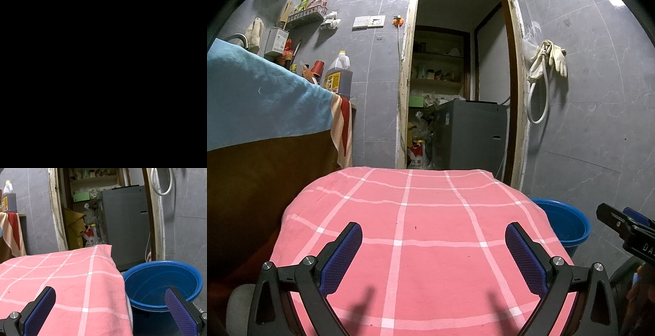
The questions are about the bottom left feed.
**Question:** Depth estimate for the blue bucket seen at (161, 277), please. I need it in cm. Format: JSON
**Answer:** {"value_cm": 48.9}

**Question:** what's the real distance the surface at (8, 226) to the blue bucket seen at (161, 277)
I need it in cm. Format: JSON
**Answer:** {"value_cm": 78.9}

**Question:** The surface at (8, 226) vs the surface at (141, 201), which is nearer the lens? Format: JSON
**Answer:** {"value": "surface at (8, 226)"}

